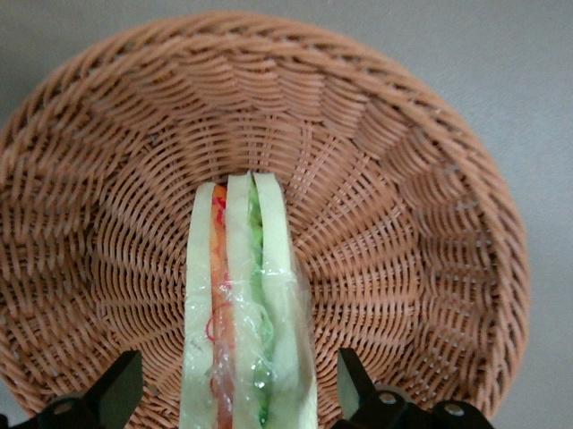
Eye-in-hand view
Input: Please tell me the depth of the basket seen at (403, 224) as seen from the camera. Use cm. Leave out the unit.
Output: 20.2
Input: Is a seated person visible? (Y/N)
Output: N
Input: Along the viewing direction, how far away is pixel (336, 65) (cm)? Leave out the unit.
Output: 14.7
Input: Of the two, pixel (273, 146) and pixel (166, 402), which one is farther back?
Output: pixel (166, 402)
